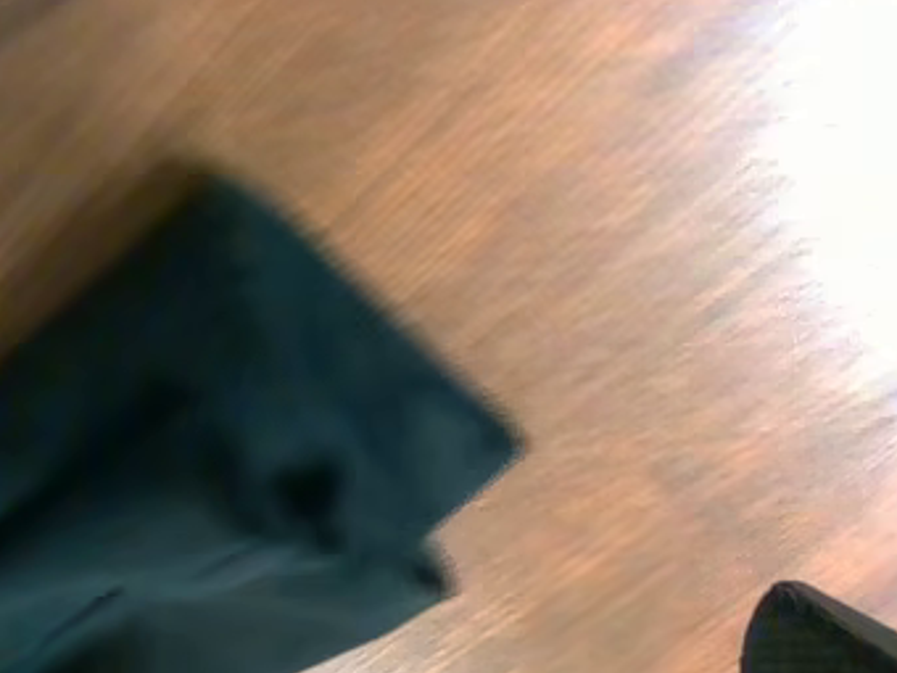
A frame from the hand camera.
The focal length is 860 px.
the dark fabric at <172, 500> horizontal side vs hand: left
gripper advance to level with the dark fabric at <172, 500> (centimetres): 10
